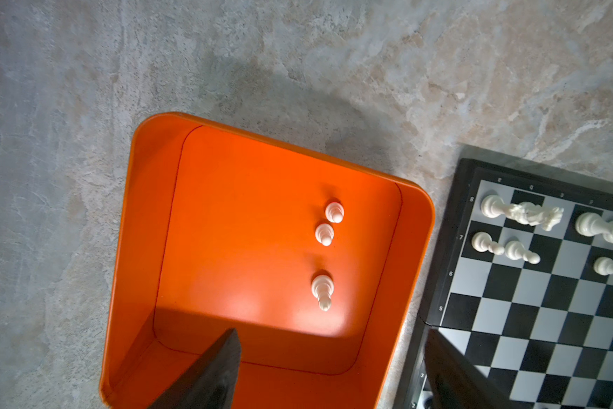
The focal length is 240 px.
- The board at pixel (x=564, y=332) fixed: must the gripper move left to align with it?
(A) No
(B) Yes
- A
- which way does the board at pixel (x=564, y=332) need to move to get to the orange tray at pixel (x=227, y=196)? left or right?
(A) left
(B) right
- A
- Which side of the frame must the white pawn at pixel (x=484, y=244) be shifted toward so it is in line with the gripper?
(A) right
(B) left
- B
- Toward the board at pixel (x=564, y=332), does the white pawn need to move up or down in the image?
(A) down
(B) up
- A
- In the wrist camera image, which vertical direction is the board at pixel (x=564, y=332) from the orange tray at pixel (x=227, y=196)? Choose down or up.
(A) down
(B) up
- A
